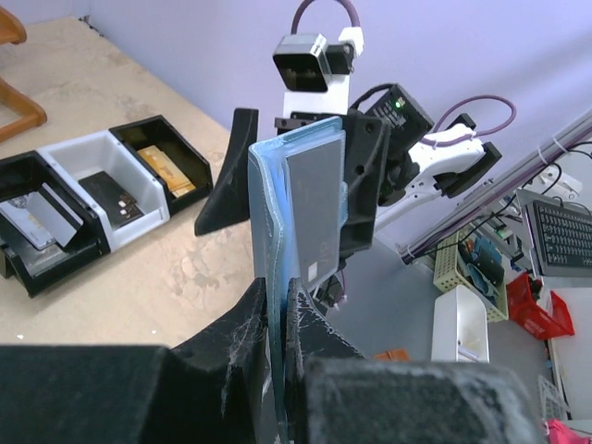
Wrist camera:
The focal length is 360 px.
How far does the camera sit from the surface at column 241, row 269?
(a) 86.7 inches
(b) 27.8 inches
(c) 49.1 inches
(b) 27.8 inches
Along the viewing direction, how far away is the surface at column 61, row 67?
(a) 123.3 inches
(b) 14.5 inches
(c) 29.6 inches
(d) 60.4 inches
(c) 29.6 inches
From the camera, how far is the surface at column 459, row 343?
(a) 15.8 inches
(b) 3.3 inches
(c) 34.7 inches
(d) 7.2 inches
(c) 34.7 inches
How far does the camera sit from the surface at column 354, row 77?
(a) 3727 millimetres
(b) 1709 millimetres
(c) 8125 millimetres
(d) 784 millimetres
(d) 784 millimetres
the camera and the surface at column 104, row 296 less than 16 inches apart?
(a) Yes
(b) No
(b) No
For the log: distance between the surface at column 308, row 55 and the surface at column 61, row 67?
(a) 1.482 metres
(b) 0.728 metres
(b) 0.728 metres
